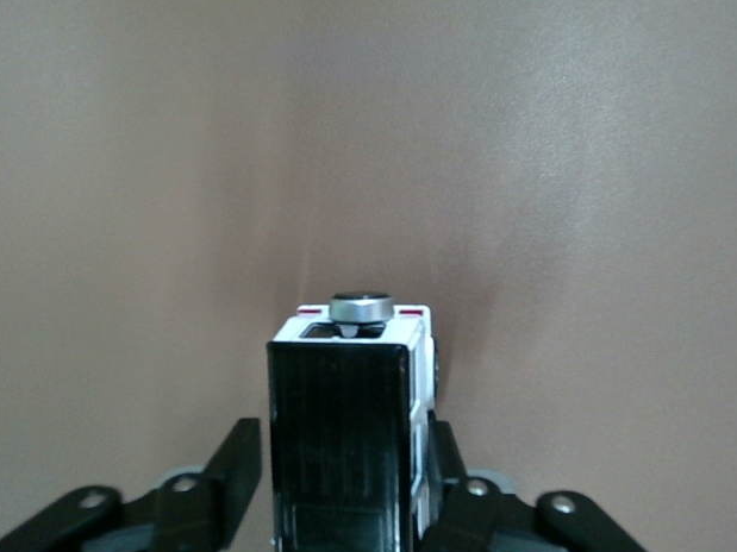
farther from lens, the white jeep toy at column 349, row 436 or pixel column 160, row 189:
Pixel column 160, row 189
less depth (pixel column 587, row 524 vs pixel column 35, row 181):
Pixel column 587, row 524
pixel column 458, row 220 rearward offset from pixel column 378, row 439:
5 cm
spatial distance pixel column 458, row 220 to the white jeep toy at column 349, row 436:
9 cm
